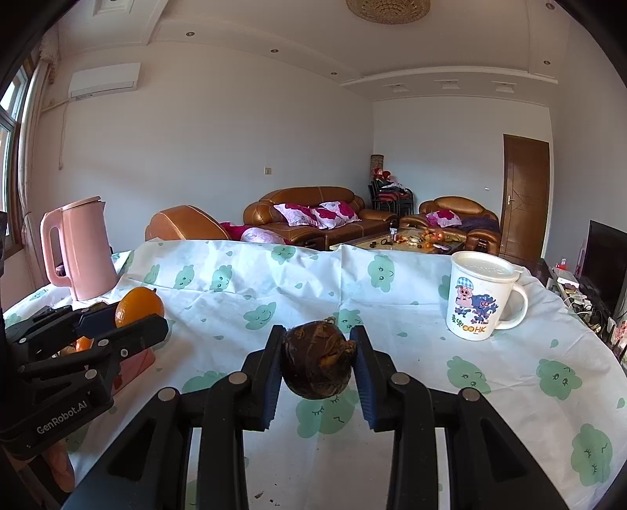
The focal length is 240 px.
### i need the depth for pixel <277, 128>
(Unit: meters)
2.78

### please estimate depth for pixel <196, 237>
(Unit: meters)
1.23

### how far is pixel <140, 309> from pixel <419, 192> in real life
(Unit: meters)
4.52

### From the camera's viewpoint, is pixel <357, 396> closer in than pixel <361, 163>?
yes

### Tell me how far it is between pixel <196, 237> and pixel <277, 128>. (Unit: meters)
2.31

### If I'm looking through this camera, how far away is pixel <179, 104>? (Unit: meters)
1.80

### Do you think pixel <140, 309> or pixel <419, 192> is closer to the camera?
pixel <140, 309>

